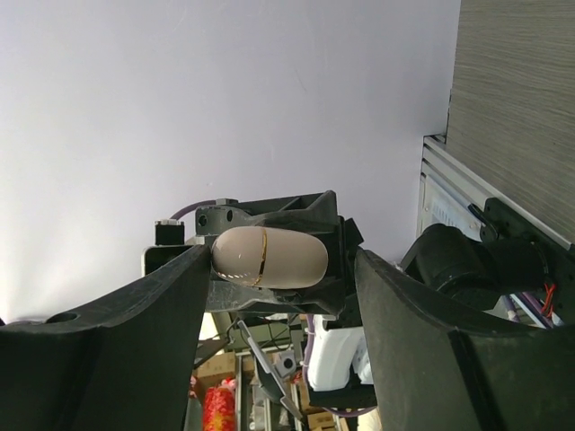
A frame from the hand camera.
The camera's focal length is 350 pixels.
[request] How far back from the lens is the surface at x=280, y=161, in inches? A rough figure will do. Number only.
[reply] 25
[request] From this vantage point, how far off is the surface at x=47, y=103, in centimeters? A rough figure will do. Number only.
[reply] 55
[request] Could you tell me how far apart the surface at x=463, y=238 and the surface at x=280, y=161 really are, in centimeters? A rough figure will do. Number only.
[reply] 36
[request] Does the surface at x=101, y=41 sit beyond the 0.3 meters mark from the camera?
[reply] yep
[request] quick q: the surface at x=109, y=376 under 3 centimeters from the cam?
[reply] nope
